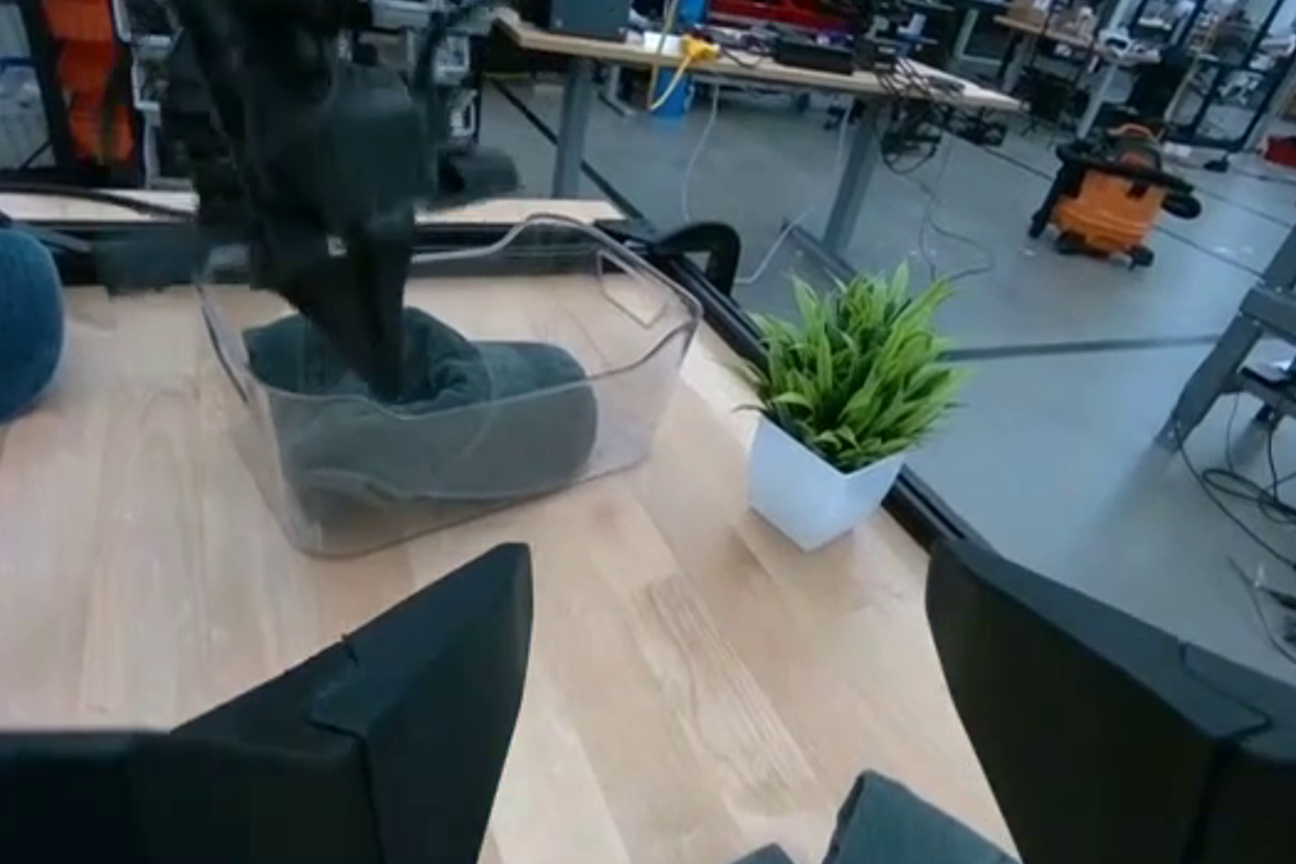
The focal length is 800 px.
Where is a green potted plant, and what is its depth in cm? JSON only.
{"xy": [855, 383], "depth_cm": 42.0}
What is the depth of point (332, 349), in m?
0.382
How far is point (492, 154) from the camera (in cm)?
38.6
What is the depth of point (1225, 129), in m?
4.835
